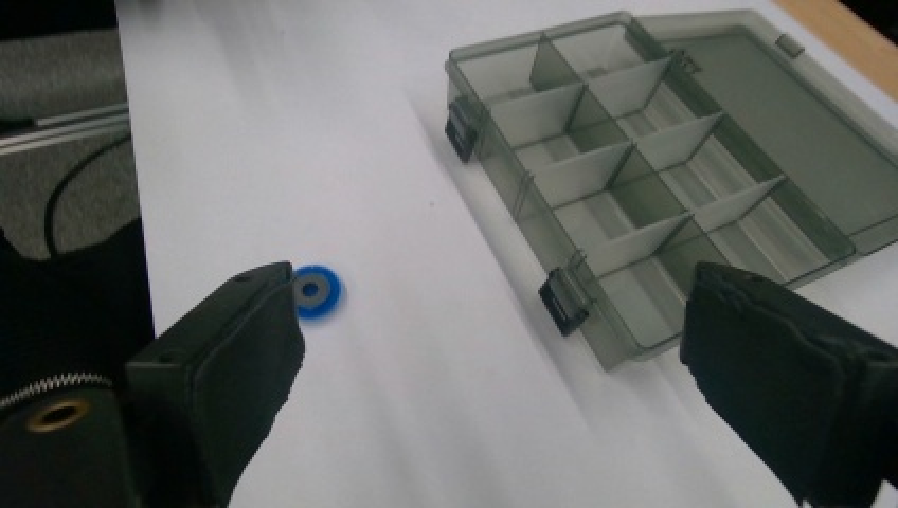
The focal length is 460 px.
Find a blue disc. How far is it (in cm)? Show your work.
Pixel: (316, 282)
Opposite edges: (316, 265), (316, 318)
Apparent size = 318 - 265 = 53 px
Physical size ≈ 2.7 cm
Depth = focal length * physical size / apparent size = 460 * 2.7 / 53 = 23.4 cm
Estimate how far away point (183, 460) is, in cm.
6.0
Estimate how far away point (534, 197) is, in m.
0.227
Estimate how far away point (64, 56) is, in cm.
126.7
